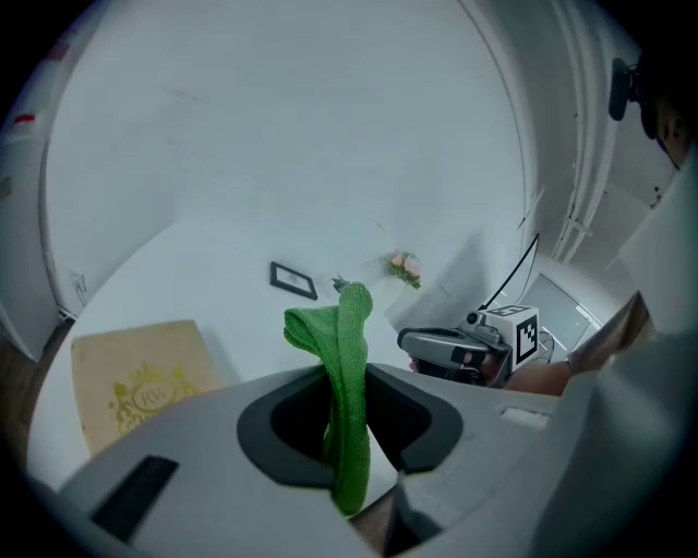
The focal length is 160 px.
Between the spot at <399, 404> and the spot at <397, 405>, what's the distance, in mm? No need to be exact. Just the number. 2
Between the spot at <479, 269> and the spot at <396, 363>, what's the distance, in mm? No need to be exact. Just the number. 1172
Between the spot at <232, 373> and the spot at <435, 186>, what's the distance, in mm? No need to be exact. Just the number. 835
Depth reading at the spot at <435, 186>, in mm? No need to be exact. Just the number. 574
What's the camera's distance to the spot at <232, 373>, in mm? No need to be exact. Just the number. 199
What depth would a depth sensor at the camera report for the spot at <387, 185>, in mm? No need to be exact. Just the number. 507
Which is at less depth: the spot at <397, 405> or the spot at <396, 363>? spot at <397, 405>
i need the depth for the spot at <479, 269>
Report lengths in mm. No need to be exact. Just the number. 1155
